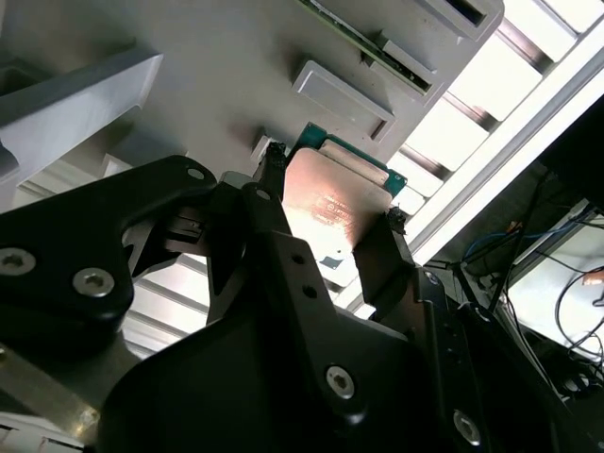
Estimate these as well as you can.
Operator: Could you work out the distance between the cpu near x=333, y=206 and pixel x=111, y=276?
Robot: 9.3 cm
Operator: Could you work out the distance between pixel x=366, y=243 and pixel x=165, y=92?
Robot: 14.6 cm
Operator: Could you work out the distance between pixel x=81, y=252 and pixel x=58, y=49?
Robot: 18.9 cm
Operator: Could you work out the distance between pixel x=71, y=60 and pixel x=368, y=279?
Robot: 19.7 cm
